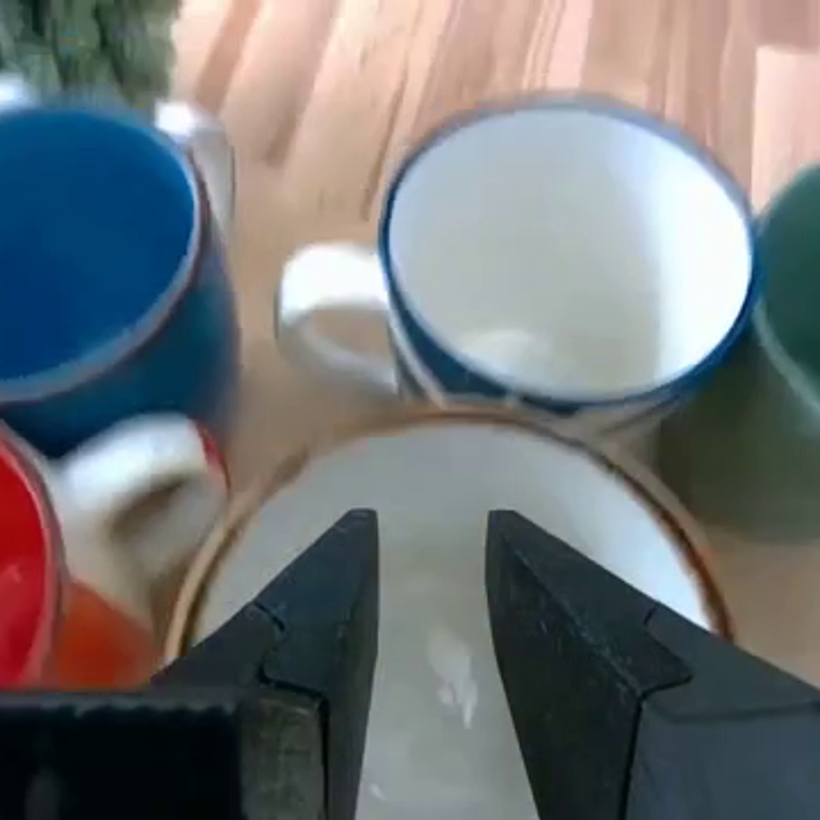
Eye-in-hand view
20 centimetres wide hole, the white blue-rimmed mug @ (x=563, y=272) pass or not yep
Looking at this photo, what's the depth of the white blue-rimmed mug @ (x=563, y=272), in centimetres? 18.2 centimetres
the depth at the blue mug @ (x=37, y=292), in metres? 0.216 metres
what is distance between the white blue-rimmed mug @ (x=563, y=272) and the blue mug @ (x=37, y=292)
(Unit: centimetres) 15.0 centimetres
